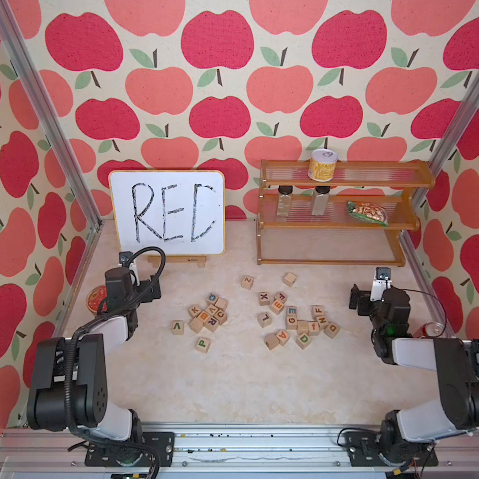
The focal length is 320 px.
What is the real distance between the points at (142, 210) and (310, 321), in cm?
60.9
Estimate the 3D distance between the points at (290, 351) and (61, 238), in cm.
79.8
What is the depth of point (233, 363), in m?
0.89
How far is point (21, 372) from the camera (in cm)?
84.2
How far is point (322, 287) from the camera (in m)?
1.05
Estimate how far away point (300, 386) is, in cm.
84.8
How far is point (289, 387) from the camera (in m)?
0.84
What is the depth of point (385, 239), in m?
1.18
